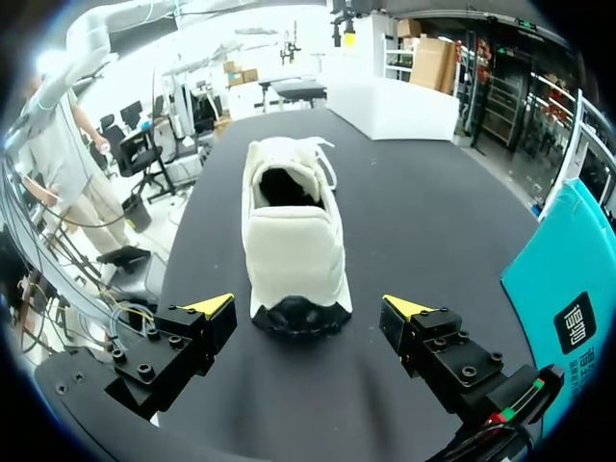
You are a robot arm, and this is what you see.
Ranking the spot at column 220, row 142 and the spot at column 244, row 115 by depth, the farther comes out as the spot at column 244, row 115.
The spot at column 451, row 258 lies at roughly 20.3 cm from the camera.
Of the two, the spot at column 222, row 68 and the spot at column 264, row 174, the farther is the spot at column 222, row 68.
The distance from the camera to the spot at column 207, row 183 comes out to 35.0 cm.
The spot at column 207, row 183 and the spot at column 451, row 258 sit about 41.6 cm from each other.
